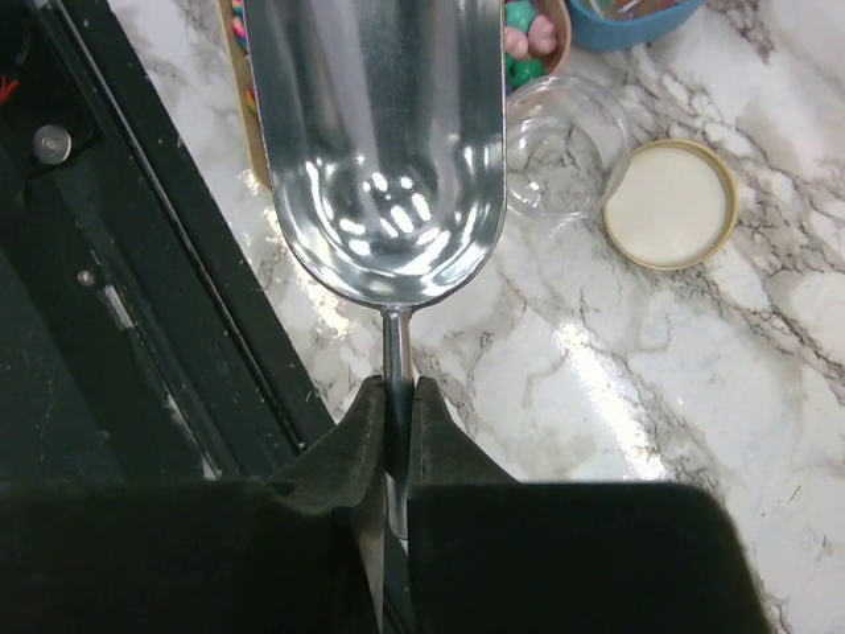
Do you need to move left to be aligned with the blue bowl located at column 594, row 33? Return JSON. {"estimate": false}
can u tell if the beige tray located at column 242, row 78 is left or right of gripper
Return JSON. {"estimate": "left"}
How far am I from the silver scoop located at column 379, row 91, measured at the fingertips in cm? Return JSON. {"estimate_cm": 7.9}
